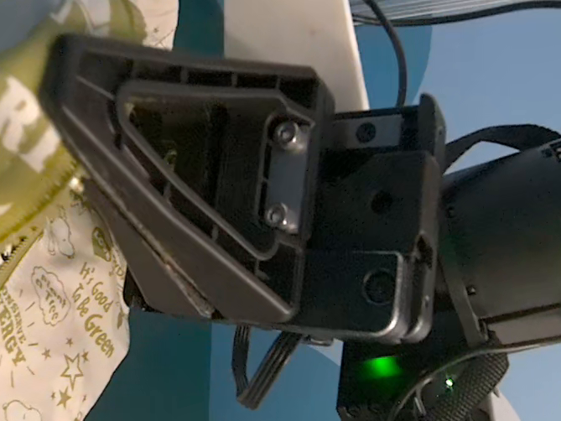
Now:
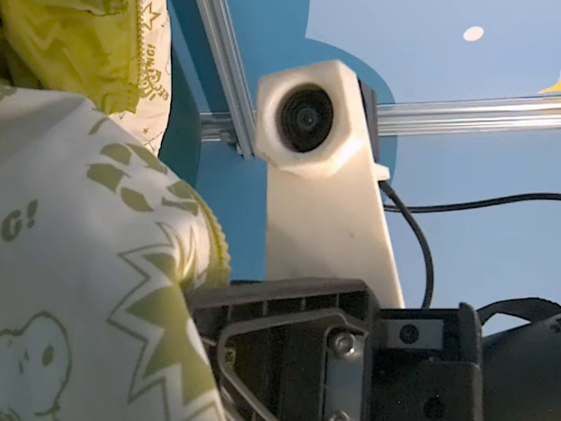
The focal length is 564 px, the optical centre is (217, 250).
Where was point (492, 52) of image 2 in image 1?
out of view
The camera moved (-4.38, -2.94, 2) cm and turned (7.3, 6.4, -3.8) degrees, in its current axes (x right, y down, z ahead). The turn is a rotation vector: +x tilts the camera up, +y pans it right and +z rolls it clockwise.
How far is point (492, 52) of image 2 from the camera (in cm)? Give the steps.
In image 1: out of view, so can't triangulate
Depth ≈ 73.6 cm
